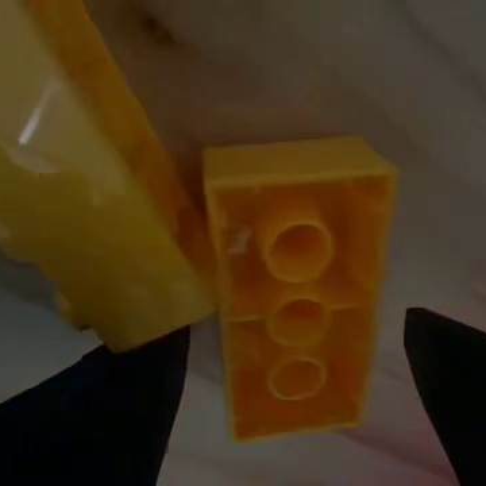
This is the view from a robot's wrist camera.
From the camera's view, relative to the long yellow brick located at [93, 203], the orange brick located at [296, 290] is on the right.
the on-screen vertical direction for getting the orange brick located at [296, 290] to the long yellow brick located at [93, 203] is up
